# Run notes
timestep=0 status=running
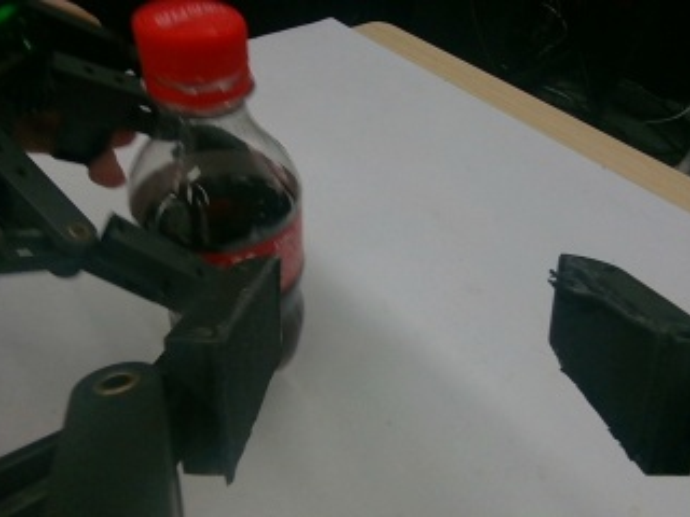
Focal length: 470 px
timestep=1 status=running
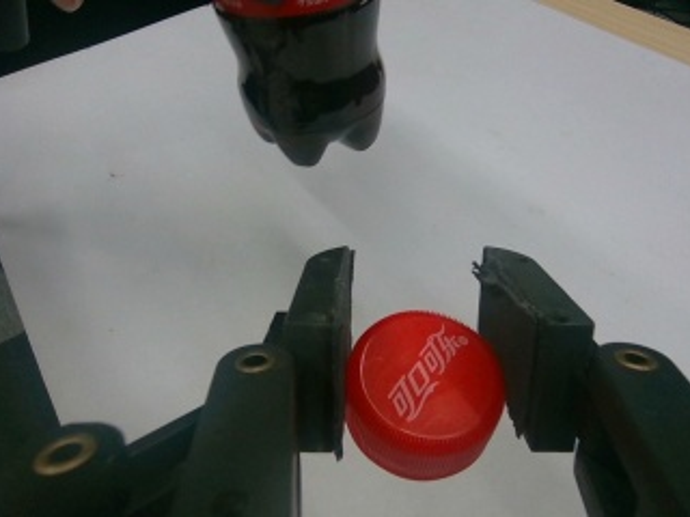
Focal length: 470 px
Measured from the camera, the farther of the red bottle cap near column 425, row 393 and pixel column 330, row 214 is pixel column 330, row 214.
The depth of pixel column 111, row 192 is 0.336 m.
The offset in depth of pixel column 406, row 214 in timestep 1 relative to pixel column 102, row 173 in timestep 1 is -0.054 m.
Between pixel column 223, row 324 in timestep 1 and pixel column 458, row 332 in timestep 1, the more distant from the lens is pixel column 223, row 324 in timestep 1.
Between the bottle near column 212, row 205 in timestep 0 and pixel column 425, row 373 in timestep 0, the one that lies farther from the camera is pixel column 425, row 373 in timestep 0.
